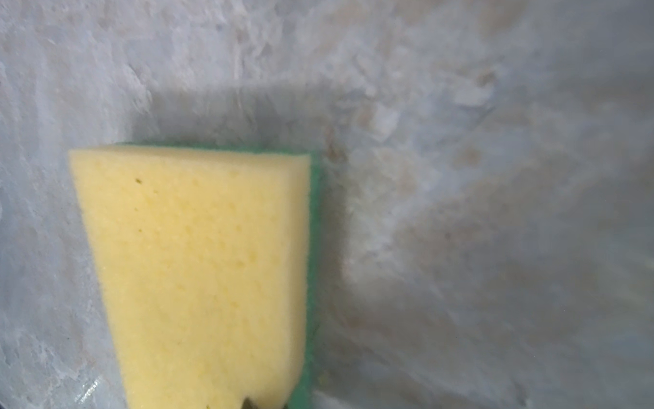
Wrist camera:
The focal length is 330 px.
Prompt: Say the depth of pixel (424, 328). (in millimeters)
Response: around 83 millimeters

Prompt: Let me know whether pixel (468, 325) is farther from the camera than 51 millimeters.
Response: yes

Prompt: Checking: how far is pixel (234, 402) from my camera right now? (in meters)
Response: around 0.083 meters

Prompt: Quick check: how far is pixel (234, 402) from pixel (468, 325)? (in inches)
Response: around 2.4 inches

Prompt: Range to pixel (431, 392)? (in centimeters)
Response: around 8.7 centimeters

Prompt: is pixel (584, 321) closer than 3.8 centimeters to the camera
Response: no

